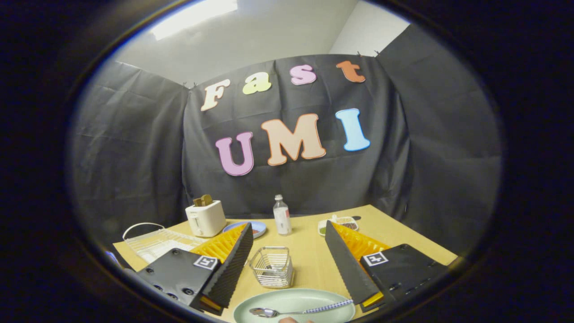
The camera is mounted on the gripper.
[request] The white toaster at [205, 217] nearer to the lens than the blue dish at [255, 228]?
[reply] yep
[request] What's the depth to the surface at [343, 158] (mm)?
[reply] 870 millimeters
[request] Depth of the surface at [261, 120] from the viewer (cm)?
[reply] 92.3 centimeters
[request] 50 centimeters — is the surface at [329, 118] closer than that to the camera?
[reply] nope
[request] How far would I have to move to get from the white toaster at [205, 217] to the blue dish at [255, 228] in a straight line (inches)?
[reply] 9.5 inches
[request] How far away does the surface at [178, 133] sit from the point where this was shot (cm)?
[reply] 92.1 centimeters
